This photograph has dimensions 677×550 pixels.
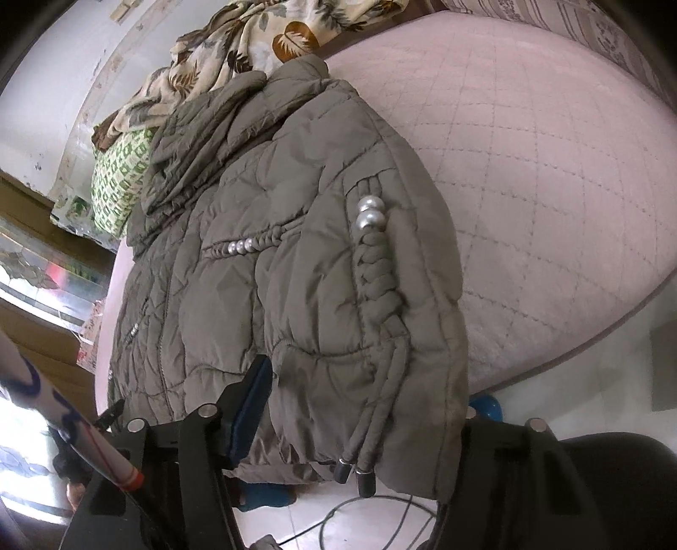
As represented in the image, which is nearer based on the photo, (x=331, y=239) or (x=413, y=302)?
(x=413, y=302)

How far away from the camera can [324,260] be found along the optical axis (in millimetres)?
117

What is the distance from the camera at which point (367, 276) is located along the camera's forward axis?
10.1 cm

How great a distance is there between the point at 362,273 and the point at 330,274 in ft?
0.052

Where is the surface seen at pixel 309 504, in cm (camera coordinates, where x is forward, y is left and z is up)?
(49.8, 6.4, -54.4)

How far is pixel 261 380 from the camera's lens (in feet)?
0.307

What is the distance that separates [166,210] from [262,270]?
300 millimetres

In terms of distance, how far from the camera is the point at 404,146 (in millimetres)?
122

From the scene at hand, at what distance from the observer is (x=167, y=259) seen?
28.1 centimetres

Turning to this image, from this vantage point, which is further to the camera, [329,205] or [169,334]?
[169,334]

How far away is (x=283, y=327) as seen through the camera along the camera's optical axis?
125 mm

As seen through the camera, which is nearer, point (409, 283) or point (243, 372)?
point (409, 283)

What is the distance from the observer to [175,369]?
0.601 feet

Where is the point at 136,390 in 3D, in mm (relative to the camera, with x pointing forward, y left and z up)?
(226, 235, -117)

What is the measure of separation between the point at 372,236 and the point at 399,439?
7.8 cm

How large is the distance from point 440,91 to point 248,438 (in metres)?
0.306

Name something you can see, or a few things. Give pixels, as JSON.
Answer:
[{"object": "tiled floor", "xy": [360, 525]}]

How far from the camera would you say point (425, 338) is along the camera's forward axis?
0.087m
